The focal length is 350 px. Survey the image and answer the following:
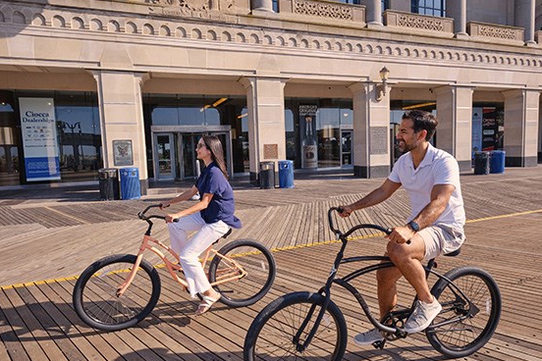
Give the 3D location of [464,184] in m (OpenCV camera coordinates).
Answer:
(7.34, 0.16, 12.97)

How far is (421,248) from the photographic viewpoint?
2.51 metres

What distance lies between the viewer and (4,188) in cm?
1632

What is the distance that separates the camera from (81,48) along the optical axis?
12211 mm

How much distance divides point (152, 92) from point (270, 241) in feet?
42.3

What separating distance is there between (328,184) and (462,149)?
29.3ft

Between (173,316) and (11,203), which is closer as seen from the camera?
(173,316)

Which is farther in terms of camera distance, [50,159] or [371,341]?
[50,159]

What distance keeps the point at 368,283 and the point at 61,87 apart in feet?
53.3

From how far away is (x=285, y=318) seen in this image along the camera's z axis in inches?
102

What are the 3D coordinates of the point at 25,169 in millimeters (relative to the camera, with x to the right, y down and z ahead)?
(-11243, -529, 16720)

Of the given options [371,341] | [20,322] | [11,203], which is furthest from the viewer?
[11,203]

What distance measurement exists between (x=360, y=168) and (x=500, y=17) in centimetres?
1664

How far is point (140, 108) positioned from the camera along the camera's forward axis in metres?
13.4

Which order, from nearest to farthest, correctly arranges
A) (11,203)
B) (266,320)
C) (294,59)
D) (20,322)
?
(266,320) < (20,322) < (11,203) < (294,59)

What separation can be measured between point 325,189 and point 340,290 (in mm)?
9109

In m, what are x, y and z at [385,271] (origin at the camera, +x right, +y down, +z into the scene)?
(0.90, 0.71, 2.74)

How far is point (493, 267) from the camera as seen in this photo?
4.94 m

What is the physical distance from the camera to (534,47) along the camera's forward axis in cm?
1954

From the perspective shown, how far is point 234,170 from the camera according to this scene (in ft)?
66.7

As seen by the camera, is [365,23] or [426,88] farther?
[426,88]

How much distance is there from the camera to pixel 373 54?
642 inches

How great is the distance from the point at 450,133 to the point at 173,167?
14.9 metres
